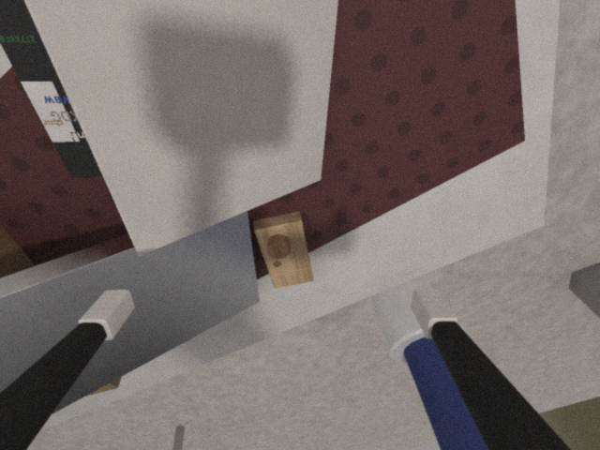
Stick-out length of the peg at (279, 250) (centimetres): 0.9
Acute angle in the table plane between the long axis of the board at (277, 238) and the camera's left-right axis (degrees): 81
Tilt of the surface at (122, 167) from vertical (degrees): 58
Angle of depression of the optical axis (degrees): 49
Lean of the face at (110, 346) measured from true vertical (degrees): 62
